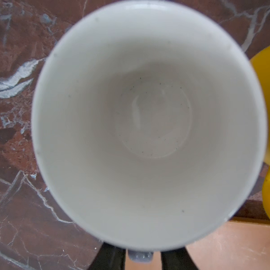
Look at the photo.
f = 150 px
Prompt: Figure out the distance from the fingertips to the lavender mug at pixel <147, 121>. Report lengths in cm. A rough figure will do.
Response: 7 cm

